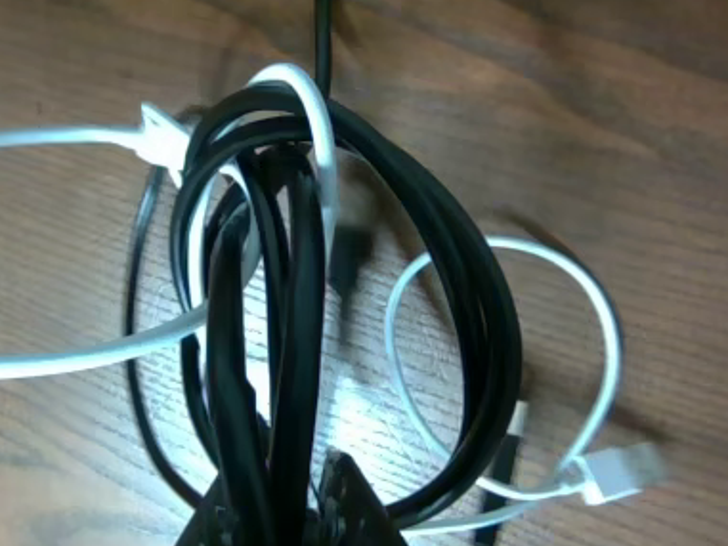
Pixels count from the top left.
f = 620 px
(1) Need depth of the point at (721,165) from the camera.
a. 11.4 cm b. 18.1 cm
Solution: b.
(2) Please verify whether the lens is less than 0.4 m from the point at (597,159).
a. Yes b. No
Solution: a.
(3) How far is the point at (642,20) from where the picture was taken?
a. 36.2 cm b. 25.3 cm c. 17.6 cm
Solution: c.
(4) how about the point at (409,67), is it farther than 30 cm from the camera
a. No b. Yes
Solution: a.
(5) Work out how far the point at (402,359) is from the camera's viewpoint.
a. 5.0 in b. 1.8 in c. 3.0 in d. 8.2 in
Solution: d.
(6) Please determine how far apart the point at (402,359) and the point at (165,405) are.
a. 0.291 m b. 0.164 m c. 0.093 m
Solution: c.
